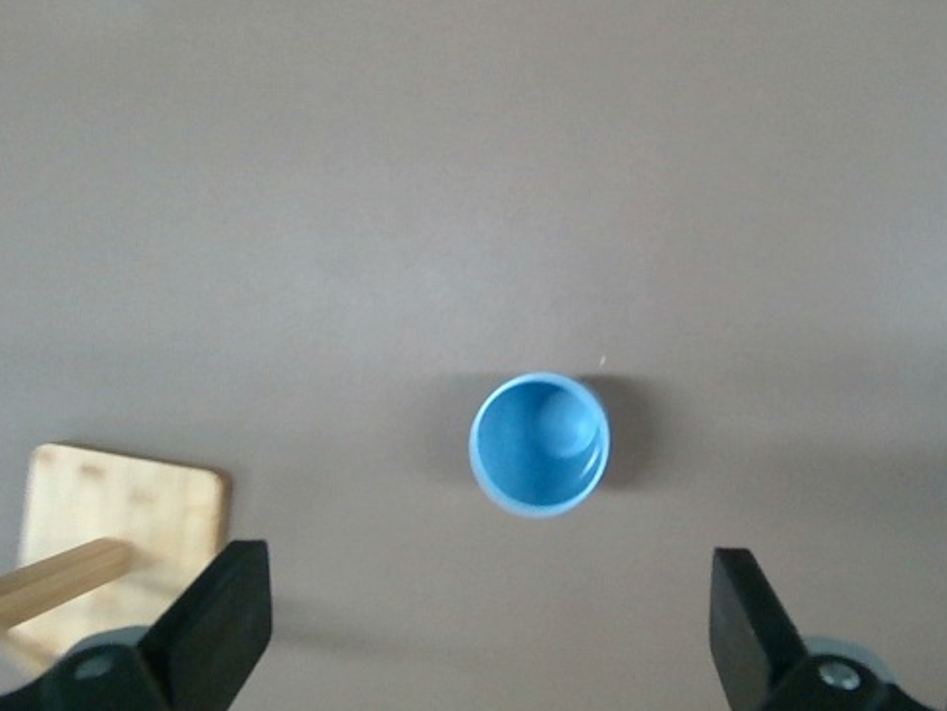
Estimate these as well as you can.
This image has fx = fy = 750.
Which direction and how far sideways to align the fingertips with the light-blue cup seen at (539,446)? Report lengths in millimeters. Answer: I'd say 10 millimeters to the right.
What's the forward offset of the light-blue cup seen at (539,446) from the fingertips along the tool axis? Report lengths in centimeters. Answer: 35.9 centimeters along the approach axis.
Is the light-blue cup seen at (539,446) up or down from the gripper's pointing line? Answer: Go down.
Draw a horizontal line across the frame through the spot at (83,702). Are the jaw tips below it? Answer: No.
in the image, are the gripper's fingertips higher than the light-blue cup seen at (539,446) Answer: No.
